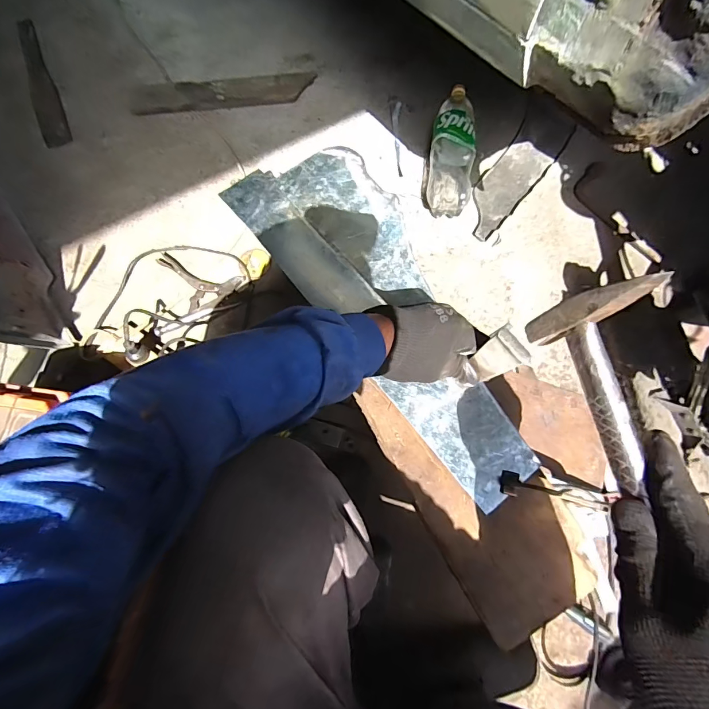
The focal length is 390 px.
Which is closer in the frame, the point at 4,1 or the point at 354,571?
the point at 354,571

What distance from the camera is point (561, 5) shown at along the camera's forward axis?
395 millimetres

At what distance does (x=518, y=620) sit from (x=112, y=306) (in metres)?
0.888

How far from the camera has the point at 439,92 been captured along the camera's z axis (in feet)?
3.224

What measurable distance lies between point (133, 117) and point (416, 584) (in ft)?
3.921

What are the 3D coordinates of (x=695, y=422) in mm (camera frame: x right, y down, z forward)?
(584, 118, 690)

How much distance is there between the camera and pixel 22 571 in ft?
0.535

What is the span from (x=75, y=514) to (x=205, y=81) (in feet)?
3.670

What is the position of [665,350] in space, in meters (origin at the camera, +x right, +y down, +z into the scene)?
(0.580, -0.006, 0.752)

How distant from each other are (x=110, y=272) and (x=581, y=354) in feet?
2.973

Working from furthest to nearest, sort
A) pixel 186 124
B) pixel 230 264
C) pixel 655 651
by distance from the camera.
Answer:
pixel 186 124
pixel 230 264
pixel 655 651

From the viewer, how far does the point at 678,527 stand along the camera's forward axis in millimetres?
230

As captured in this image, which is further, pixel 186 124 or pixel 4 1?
pixel 4 1

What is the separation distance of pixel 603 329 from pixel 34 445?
91.0cm

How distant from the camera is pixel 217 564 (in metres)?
0.251

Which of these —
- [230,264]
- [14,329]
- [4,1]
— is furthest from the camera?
[4,1]

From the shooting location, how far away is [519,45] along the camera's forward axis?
1.412ft

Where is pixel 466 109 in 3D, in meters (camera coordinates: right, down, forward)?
(0.265, -0.583, 0.955)

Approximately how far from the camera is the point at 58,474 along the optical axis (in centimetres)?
19.7

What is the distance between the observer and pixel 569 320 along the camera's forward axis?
28.9 centimetres

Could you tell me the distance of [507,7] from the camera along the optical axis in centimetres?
40.5

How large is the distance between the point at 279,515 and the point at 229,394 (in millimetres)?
93
